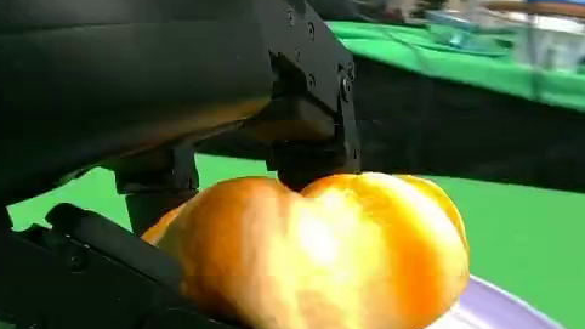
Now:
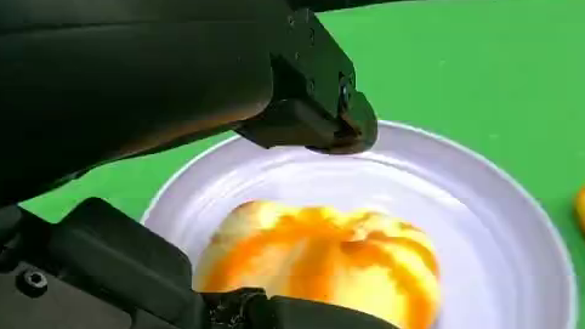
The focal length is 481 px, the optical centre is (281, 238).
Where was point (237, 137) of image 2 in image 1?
hidden
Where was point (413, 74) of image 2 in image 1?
[478, 241]
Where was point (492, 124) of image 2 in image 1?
[562, 301]
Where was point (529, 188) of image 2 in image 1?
out of view
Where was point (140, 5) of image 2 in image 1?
on the gripper
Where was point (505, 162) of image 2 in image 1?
out of view
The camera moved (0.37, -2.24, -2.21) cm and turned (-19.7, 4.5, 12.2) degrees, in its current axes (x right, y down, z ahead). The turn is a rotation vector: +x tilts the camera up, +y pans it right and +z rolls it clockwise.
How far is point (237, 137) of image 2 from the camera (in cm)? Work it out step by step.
Match in image 1: hidden, so can't triangulate
Depth ≈ 28.1 cm
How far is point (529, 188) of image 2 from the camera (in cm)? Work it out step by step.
Match in image 1: out of view, so can't triangulate
Depth ≈ 28.3 cm
